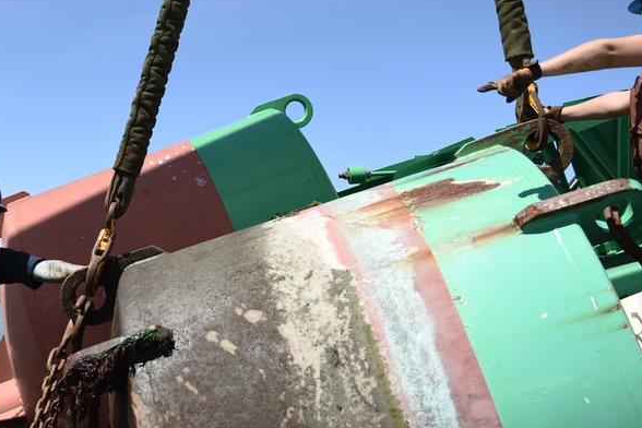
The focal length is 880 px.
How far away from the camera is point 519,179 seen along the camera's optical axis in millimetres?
2764

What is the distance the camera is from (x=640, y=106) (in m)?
3.12

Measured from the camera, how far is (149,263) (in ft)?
9.50

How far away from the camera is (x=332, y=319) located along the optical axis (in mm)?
2442

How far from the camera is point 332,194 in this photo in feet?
14.5

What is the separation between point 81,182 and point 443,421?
2494 mm

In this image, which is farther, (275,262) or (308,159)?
(308,159)

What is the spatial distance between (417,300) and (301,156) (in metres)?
2.05

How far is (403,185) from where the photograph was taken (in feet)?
9.55

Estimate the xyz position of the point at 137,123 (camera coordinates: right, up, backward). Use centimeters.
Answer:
(-67, 33, -319)

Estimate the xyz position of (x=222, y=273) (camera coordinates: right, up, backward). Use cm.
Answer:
(-30, -18, -263)

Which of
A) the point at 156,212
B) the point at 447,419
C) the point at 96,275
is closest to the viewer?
the point at 447,419

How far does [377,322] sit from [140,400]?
693mm

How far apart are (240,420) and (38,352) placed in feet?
5.99

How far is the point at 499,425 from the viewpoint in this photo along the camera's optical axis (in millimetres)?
2317

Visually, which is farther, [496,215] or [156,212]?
[156,212]

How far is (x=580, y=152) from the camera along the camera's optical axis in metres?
5.48

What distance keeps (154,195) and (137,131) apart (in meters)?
0.89

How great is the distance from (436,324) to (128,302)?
936 millimetres

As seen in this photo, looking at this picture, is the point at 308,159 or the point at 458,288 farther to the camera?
the point at 308,159

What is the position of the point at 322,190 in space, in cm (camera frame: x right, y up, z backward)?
(1, 12, -439)

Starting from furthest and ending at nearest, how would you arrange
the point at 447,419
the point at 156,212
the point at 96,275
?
the point at 156,212 → the point at 96,275 → the point at 447,419

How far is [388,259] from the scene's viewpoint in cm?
256
